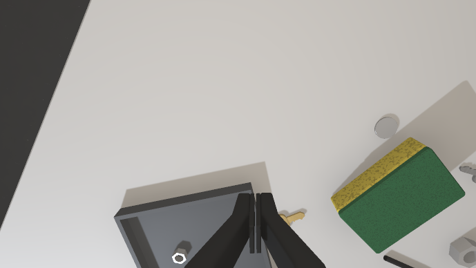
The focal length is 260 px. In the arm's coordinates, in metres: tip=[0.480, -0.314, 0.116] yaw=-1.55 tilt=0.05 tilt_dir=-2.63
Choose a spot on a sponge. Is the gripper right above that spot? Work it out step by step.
Sponge: pixel (396, 195)
Going straight down, the gripper lands at: (253, 150)
Offset right in the picture ≈ 0.122 m
Offset up in the picture ≈ -0.033 m
Picture right, in the arm's axes = (cos(yaw), sin(yaw)) = (cos(-1.55), sin(-1.55)) = (0.021, -1.000)
Picture up, in the arm's axes = (-sin(yaw), cos(yaw)) = (1.000, 0.021)
Move = offset right * picture right + offset up * picture up = 0.122 * (0.021, -1.000) + (-0.033) * (1.000, 0.021) = (-0.030, -0.123) m
Target = tip + move = (0.480, -0.314) + (-0.030, -0.123) = (0.450, -0.437) m
Distance to move = sqrt((-0.030)^2 + (-0.123)^2) = 0.127 m
Lined up (within 0.02 m)? 0.127 >= 0.02, so no
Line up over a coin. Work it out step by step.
Coin: pixel (385, 128)
Going straight down, the gripper lands at: (253, 150)
Offset right in the picture ≈ 0.119 m
Offset up in the picture ≈ 0.020 m
Picture right, in the arm's axes = (cos(yaw), sin(yaw)) = (cos(-1.55), sin(-1.55)) = (0.021, -1.000)
Picture up, in the arm's axes = (-sin(yaw), cos(yaw)) = (1.000, 0.021)
Move = offset right * picture right + offset up * picture up = 0.119 * (0.021, -1.000) + 0.020 * (1.000, 0.021) = (0.022, -0.119) m
Target = tip + move = (0.480, -0.314) + (0.022, -0.119) = (0.502, -0.433) m
Distance to move = sqrt(0.022^2 + (-0.119)^2) = 0.121 m
Already lined up (within 0.02 m)? 0.121 >= 0.02, so no
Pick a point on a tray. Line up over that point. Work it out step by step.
Tray: pixel (189, 235)
Going straight down, the gripper lands at: (253, 150)
Offset right in the picture ≈ -0.067 m
Offset up in the picture ≈ -0.092 m
Picture right, in the arm's axes = (cos(yaw), sin(yaw)) = (cos(-1.55), sin(-1.55)) = (0.021, -1.000)
Picture up, in the arm's axes = (-sin(yaw), cos(yaw)) = (1.000, 0.021)
Move = offset right * picture right + offset up * picture up = -0.067 * (0.021, -1.000) + (-0.092) * (1.000, 0.021) = (-0.093, 0.065) m
Target = tip + move = (0.480, -0.314) + (-0.093, 0.065) = (0.387, -0.249) m
Distance to move = sqrt((-0.093)^2 + 0.065^2) = 0.113 m
Already lined up (within 0.02 m)? 0.113 >= 0.02, so no
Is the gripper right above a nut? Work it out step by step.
Nut: pixel (179, 258)
Going straight down, the gripper lands at: (253, 150)
Offset right in the picture ≈ -0.079 m
Offset up in the picture ≈ -0.118 m
Picture right, in the arm's axes = (cos(yaw), sin(yaw)) = (cos(-1.55), sin(-1.55)) = (0.021, -1.000)
Picture up, in the arm's axes = (-sin(yaw), cos(yaw)) = (1.000, 0.021)
Move = offset right * picture right + offset up * picture up = -0.079 * (0.021, -1.000) + (-0.118) * (1.000, 0.021) = (-0.120, 0.077) m
Target = tip + move = (0.480, -0.314) + (-0.120, 0.077) = (0.360, -0.237) m
Distance to move = sqrt((-0.120)^2 + 0.077^2) = 0.143 m
Lined up (within 0.02 m)? 0.143 >= 0.02, so no
